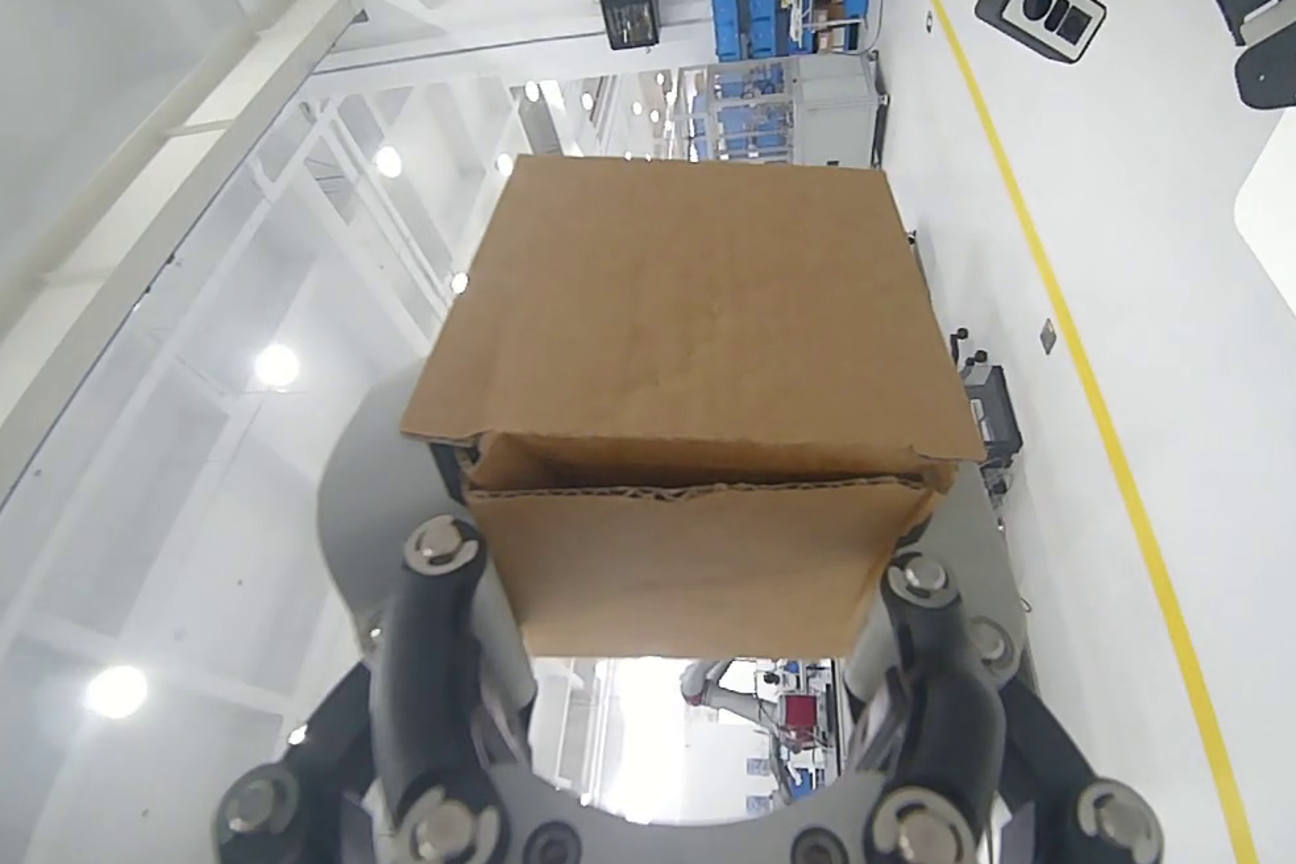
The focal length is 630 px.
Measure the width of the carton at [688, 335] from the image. roughly 88 millimeters
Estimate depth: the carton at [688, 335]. roughly 106 millimeters
